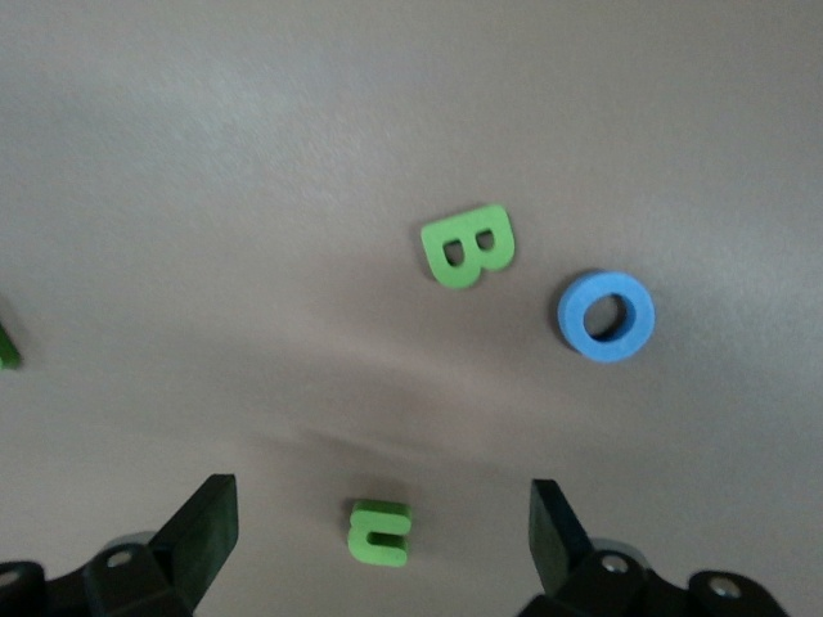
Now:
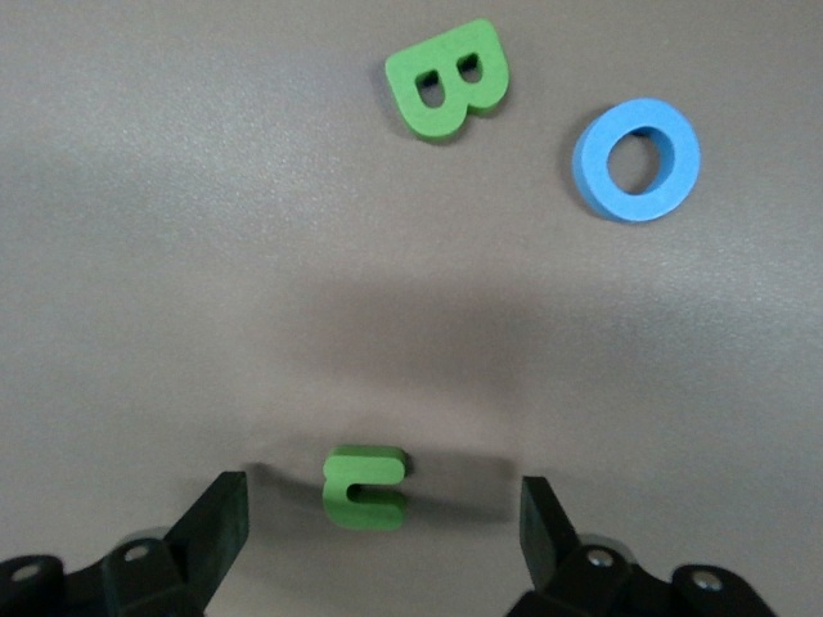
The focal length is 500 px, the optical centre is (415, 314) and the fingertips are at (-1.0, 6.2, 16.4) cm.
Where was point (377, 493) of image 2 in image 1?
[390, 538]
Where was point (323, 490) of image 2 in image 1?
[349, 534]
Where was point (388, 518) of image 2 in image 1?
[396, 557]
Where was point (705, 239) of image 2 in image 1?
[653, 379]
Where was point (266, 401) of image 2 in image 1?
[300, 467]
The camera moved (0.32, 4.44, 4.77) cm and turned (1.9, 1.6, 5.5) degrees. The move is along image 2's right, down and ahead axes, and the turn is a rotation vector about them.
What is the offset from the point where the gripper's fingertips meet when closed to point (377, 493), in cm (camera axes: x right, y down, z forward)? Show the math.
Same point in image 1: (390, 538)
Lens distortion: small
Corrected for the turn = (390, 538) rotated by (-1.9, -1.6, -5.5) degrees = (398, 561)
Disparity in y = 561 - 493 = 68 px
Pixels from centre = 561 - 314 = 247 px
Depth = (focal length * move down - pixels from centre * move ahead) / disparity = (500 * 4.44 - 247 * 4.77) / 68 = (2220 - 1178.19) / 68 = 1041.81 / 68 = 15.3 cm
Right of the camera = (x - centre x) * depth / focal length = (377 - 415) * 15.3 / 500 = -1.2 cm
Down from the camera = (y - centre y) * depth / focal length = (493 - 314) * 15.3 / 500 = 5.5 cm
From the fingertips = (right, down, depth) - fingertips = (-1.2, 5.5, 15.3) - (-1.0, 6.2, 16.4) = (-0.2, -0.7, -1.1) cm
Is that point where the fingertips would close? yes
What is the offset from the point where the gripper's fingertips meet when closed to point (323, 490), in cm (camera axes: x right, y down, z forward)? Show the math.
Same point in image 1: (349, 534)
Lens distortion: small
Corrected for the turn = (349, 534) rotated by (-1.9, -1.6, -5.5) degrees = (356, 561)
Disparity in y = 561 - 490 = 71 px
Pixels from centre = 561 - 314 = 247 px
Depth = (focal length * move down - pixels from centre * move ahead) / disparity = (500 * 4.44 - 247 * 4.77) / 71 = (2220 - 1178.19) / 71 = 1041.81 / 71 = 14.7 cm
Right of the camera = (x - centre x) * depth / focal length = (323 - 415) * 14.7 / 500 = -2.7 cm
Down from the camera = (y - centre y) * depth / focal length = (490 - 314) * 14.7 / 500 = 5.2 cm
From the fingertips = (right, down, depth) - fingertips = (-2.7, 5.2, 14.7) - (-1.0, 6.2, 16.4) = (-1.7, -1.0, -1.7) cm
Is that point where the fingertips would close? maybe
